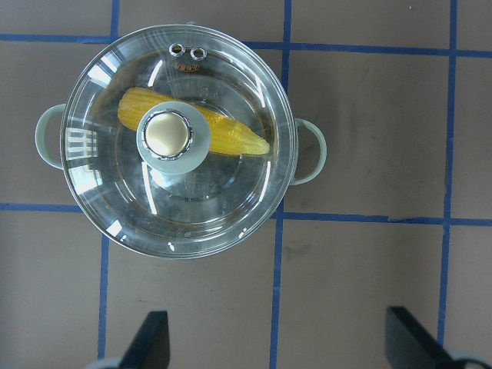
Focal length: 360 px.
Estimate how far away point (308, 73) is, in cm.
49.7
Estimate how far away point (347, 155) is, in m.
0.50
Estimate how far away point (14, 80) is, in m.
0.50
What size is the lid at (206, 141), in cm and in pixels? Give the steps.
True span ≈ 24.6 cm
Opposite edges: (61, 141), (297, 141)
Span in the image = 297 − 61 = 236 px
